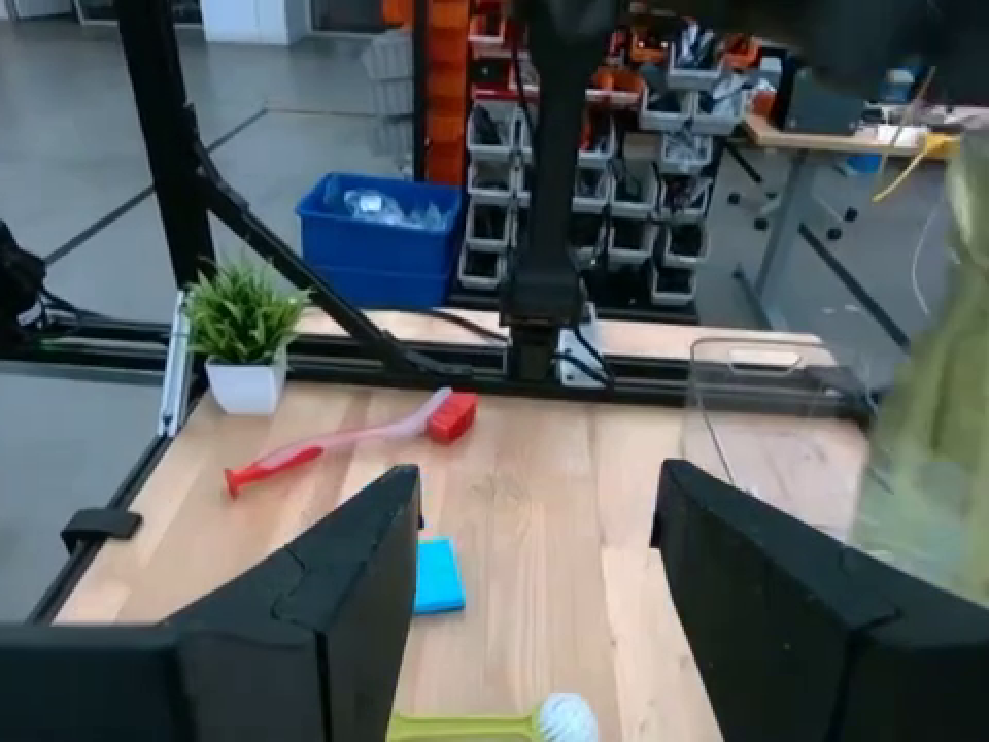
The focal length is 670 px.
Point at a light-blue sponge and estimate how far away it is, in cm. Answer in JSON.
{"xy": [439, 596], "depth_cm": 50.8}
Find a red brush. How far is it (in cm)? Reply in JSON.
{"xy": [439, 421], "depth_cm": 67.5}
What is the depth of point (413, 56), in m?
2.524
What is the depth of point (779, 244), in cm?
268.5
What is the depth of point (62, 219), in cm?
309.4
